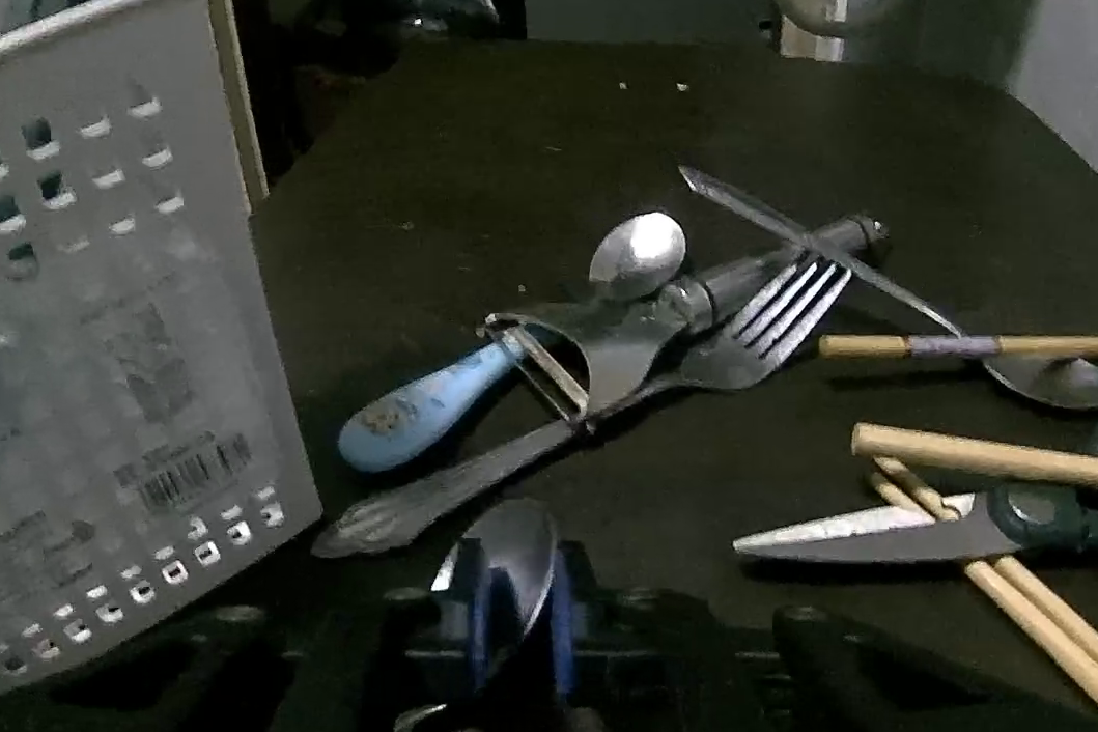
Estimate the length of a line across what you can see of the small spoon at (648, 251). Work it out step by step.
True span ≈ 4.0 cm
Endpoints: (591, 284), (682, 232)
Apparent span = √((682 − 591)² + (284 − 232)²) = 105 px
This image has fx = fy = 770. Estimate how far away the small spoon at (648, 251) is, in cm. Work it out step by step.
Distance = focal length × true span / apparent span = 770 × 4.0 / 105 = 29.3 cm
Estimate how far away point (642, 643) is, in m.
0.090
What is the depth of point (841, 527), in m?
0.178
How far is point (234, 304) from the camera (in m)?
0.150
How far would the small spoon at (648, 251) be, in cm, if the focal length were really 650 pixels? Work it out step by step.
Distance = focal length × true span / apparent span = 650 × 4.0 / 105 = 24.8 cm
